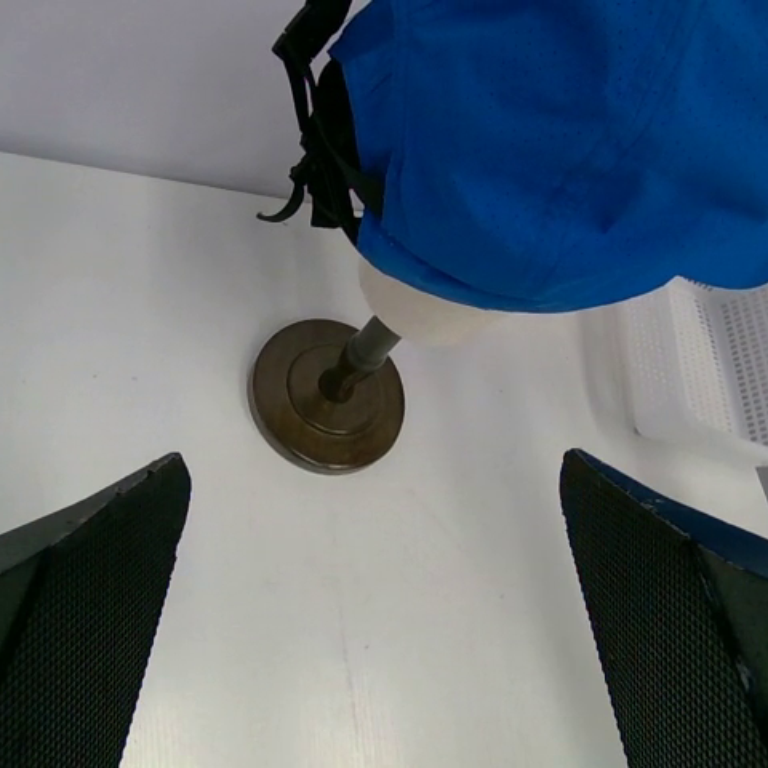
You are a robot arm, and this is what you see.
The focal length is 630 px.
The lateral move that lines the hand up with the blue hat is 0.069 m to the right.
The approach depth from the fingertips to the blue hat is about 0.117 m.
